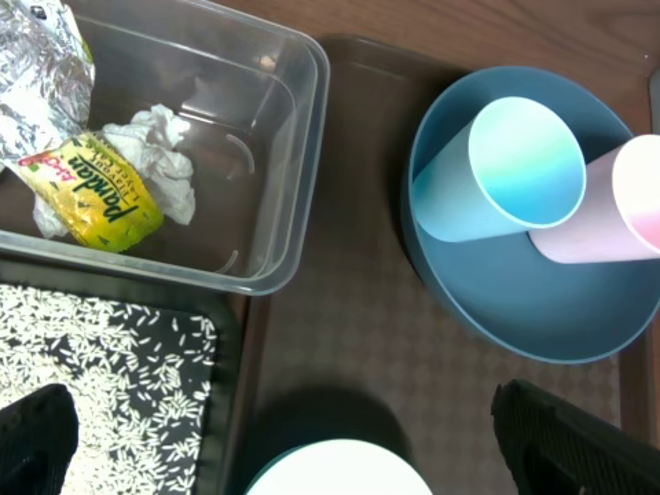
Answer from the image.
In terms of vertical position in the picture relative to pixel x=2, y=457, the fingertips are further up.
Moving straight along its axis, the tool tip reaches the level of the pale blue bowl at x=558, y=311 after 197 mm.
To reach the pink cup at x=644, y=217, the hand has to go right.
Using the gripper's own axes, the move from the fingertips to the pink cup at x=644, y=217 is 239 mm to the right, 38 mm down and 201 mm forward.
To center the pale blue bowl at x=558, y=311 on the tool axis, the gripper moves 200 mm to the right and 110 mm down.
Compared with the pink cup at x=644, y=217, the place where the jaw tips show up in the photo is lower.
